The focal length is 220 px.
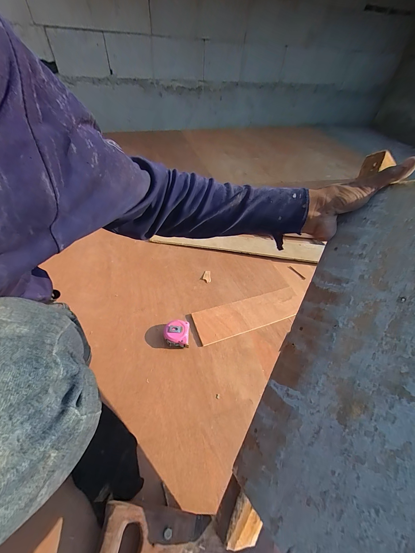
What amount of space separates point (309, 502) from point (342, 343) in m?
0.177

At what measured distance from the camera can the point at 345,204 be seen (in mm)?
301

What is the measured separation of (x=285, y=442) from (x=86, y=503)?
36.5 centimetres

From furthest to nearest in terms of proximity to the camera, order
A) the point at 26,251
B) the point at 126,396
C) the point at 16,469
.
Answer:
the point at 126,396 → the point at 26,251 → the point at 16,469

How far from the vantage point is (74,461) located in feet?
0.645

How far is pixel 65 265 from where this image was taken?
72.7 cm

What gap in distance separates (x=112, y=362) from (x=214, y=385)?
252 mm

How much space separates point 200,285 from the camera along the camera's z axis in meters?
0.716

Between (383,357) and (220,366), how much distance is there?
1.232 ft

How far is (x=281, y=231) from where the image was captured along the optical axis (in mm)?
331

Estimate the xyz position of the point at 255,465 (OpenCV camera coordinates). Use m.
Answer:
(0.065, 0.256, 0.298)

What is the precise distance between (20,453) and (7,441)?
11 mm

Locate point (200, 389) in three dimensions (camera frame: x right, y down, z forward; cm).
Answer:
(-1.7, 26.4, 51.2)

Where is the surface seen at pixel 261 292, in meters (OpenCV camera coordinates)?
(0.173, 0.052, 0.707)

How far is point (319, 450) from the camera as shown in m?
0.252

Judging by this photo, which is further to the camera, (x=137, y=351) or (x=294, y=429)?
(x=137, y=351)

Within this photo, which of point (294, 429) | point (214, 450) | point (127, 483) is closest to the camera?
point (294, 429)

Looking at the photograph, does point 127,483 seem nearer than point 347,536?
No

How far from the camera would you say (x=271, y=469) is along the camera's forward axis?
11.13 inches

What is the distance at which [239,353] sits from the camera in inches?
22.64

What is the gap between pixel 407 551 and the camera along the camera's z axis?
182 millimetres

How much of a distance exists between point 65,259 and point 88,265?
0.080 m

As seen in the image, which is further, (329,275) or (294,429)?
(329,275)
